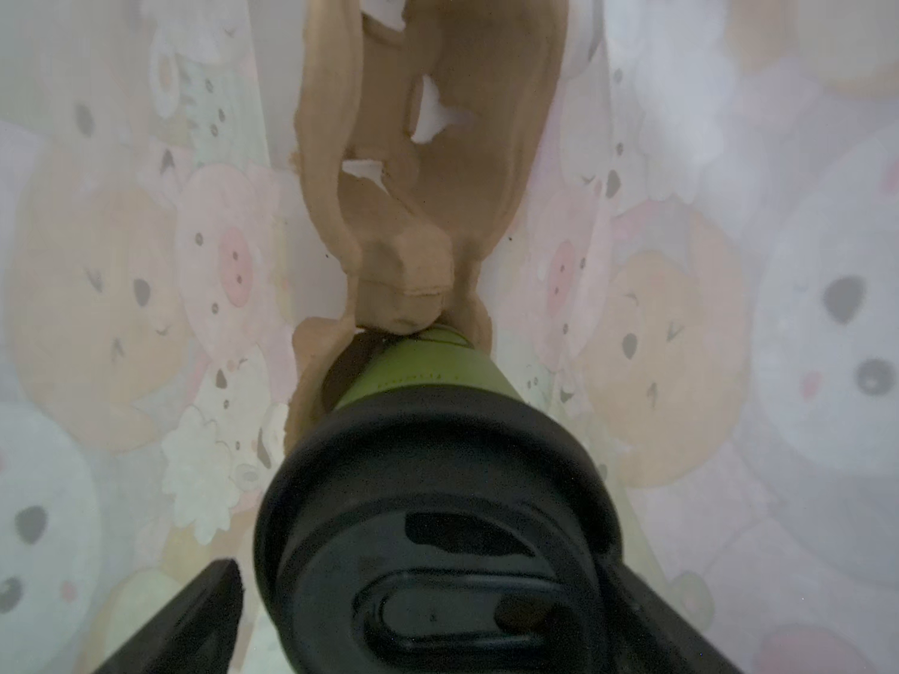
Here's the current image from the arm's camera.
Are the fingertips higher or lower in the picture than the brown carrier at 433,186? Lower.
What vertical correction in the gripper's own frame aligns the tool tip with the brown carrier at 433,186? 7.0 cm up.
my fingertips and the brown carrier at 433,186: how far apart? 13.3 cm.
